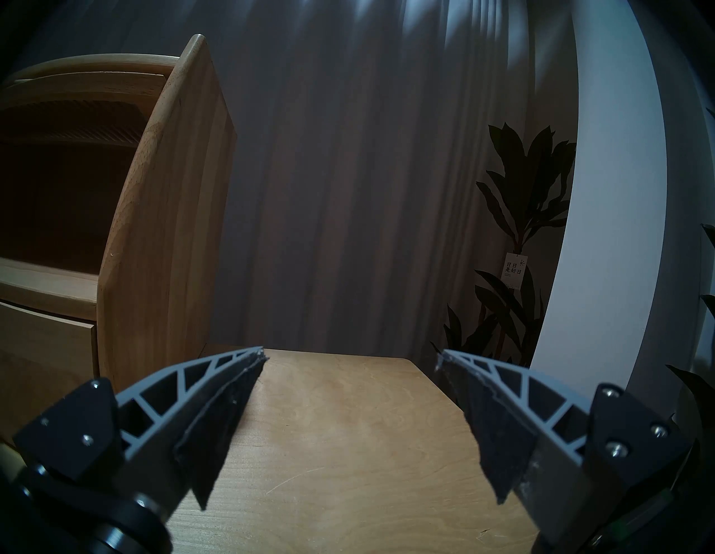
From the lens, pixel 336,72 is about 1044 millimetres away.
Going straight from pixel 330,106 to pixel 332,374 covers 1033 millimetres.
Between pixel 539,120 and pixel 332,374, the lens is nearest to pixel 332,374.
Between pixel 495,237 and pixel 402,369, the one that lies farther from the camera is pixel 495,237.
Relative to the camera, pixel 187,433 sits at a depth of 59 millimetres.
The z-distance from the camera to pixel 330,106 is 1048 millimetres.
